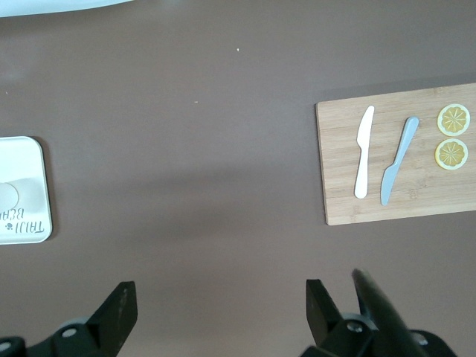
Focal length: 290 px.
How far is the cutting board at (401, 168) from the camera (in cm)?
55.4
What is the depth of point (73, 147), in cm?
58.1
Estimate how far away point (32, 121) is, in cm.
57.8
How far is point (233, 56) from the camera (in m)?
0.549
